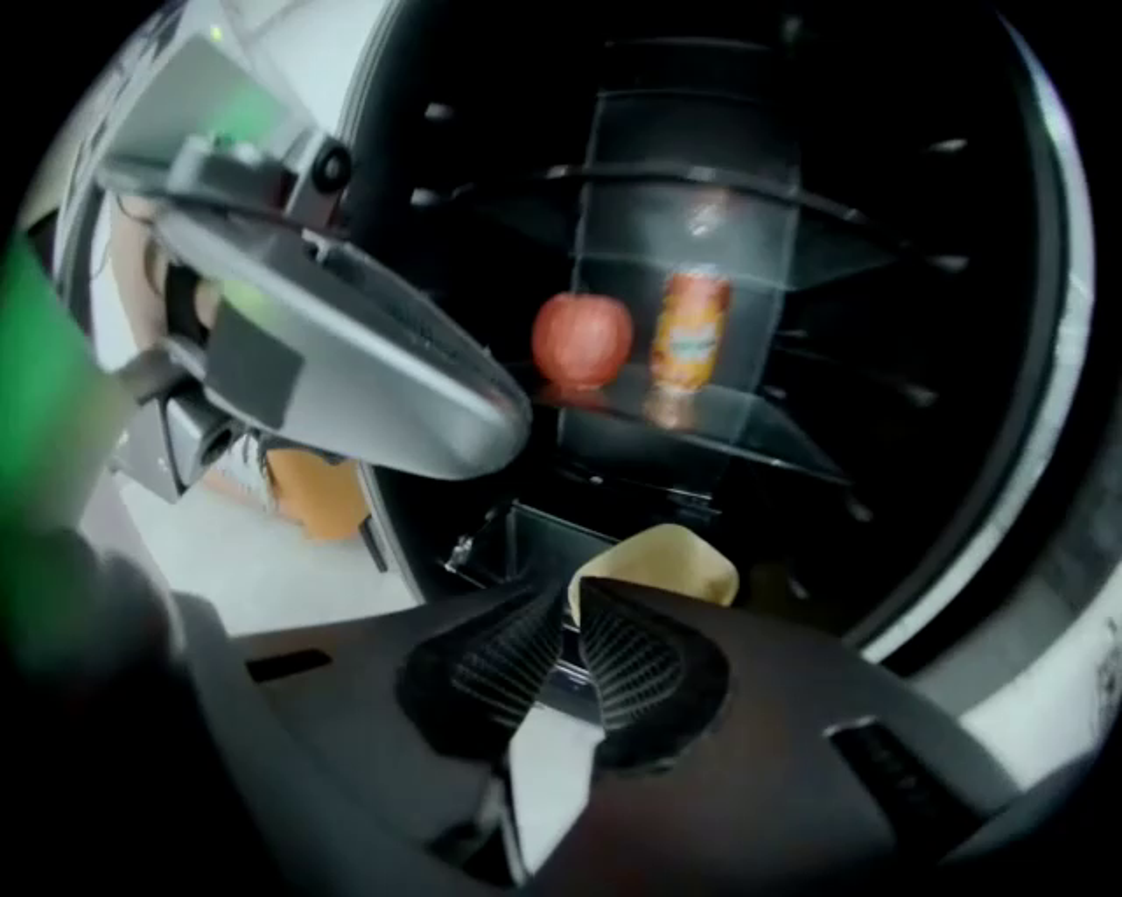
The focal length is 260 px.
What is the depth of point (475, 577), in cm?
29.1
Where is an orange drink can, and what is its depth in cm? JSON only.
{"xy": [688, 328], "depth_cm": 19.8}
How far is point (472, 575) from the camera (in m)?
0.289
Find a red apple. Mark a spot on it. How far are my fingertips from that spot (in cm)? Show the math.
Where the fingertips would meet: pixel (548, 569), depth ≈ 10.7 cm
Red apple: pixel (582, 342), depth ≈ 17.3 cm
Forward = object depth - fingertip depth = 17.3 - 10.7 = 6.6 cm
Right of the fingertips ≈ 1.9 cm
Down from the fingertips ≈ -12.3 cm
Total distance = sqrt(forward^2 + right^2 + down^2) = sqrt(6.6^2 + 1.9^2 + (-12.3)^2) = 14.1 cm
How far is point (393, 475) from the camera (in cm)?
18.5
